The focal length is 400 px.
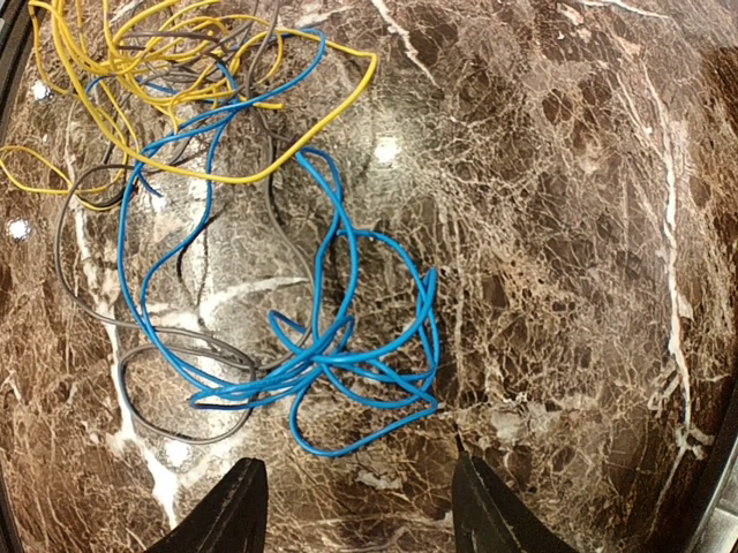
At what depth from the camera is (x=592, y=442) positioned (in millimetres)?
124

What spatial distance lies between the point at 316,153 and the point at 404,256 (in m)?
0.047

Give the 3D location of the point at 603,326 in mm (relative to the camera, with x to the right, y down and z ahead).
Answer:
(94, 19, 131)

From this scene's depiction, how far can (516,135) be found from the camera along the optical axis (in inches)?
5.69

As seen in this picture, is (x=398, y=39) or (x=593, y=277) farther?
(x=398, y=39)

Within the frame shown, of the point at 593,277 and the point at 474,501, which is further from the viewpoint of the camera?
the point at 593,277

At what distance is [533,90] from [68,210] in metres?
0.218

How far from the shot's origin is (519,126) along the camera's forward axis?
0.145m

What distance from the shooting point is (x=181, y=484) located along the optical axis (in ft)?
0.422

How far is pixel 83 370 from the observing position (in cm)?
13.7

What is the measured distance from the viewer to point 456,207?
0.462ft

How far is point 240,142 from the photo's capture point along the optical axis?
0.149 meters

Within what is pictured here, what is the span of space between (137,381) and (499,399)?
0.137m

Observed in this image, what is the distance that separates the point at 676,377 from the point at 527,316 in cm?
7.9

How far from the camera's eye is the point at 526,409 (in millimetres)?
128

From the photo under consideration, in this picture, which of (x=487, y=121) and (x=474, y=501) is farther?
(x=487, y=121)

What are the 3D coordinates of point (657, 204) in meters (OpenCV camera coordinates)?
(0.132, -0.032, 0.137)

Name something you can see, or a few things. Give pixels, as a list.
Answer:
- thin grey wire (123, 388)
- yellow cable (173, 70)
- blue cable (317, 295)
